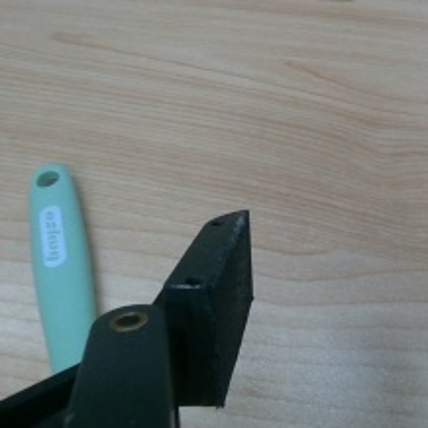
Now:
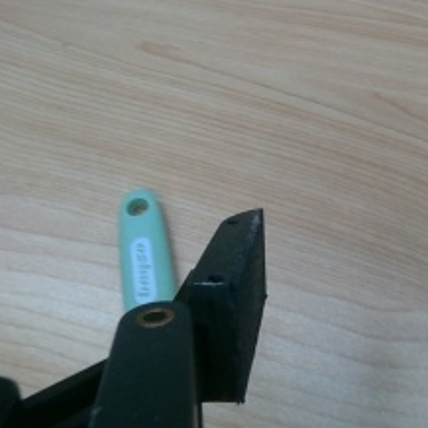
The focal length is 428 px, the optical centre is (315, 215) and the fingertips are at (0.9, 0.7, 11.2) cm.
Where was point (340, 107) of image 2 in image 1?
[254, 76]
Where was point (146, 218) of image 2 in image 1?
[56, 189]
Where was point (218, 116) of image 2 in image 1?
[133, 94]
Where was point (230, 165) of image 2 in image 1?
[145, 137]
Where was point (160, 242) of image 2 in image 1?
[71, 210]
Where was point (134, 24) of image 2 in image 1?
[46, 17]
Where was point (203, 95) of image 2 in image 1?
[117, 76]
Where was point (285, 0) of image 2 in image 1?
out of view
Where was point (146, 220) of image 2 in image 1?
[56, 191]
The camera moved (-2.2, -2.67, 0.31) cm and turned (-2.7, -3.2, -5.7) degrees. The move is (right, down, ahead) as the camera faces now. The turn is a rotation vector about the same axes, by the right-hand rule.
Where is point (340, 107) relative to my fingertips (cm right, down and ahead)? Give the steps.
Same point in image 1: (254, 76)
Lens distortion: small
Corrected for the turn = (254, 76) rotated by (2.7, 3.2, 5.7) degrees = (293, 50)
Shift in y = 50 − 107 = -57 px
Pixels from centre = 50 − 215 = -165 px
Depth = (focal length × move down − pixels from centre × move ahead) ÷ shift = (428 × (-2.67) − (-165) × 0.31) ÷ (-57) = (-1142.76 − (-51.15)) ÷ (-57) = -1091.61 ÷ (-57) = 19.2 cm
Right of the camera = (x − centre x) × depth ÷ focal length = (340 − 315) × 19.2 ÷ 428 = 1.1 cm
Down from the camera = (y − centre y) × depth ÷ focal length = (107 − 215) × 19.2 ÷ 428 = -4.8 cm
From the fingertips = (right, down, depth) − fingertips = (1.1, -4.8, 19.2) − (0.9, 0.7, 11.2) = (0.2, -5.5, 8.0) cm
Between the fingers? no
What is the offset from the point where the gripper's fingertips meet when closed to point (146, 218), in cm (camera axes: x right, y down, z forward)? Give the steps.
Same point in image 1: (56, 189)
Lens distortion: small
Corrected for the turn = (56, 189) rotated by (2.7, 3.2, 5.7) degrees = (91, 146)
Shift in y = 146 − 218 = -72 px
Pixels from centre = 146 − 215 = -69 px
Depth = (focal length × move down − pixels from centre × move ahead) ÷ shift = (428 × (-2.67) − (-69) × 0.31) ÷ (-72) = (-1142.76 − (-21.39)) ÷ (-72) = -1121.37 ÷ (-72) = 15.6 cm
Right of the camera = (x − centre x) × depth ÷ focal length = (146 − 315) × 15.6 ÷ 428 = -6.2 cm
Down from the camera = (y − centre y) × depth ÷ focal length = (218 − 215) × 15.6 ÷ 428 = 0.1 cm
From the fingertips = (right, down, depth) − fingertips = (-6.2, 0.1, 15.6) − (0.9, 0.7, 11.2) = (-7.1, -0.6, 4.4) cm
Between the fingers? no
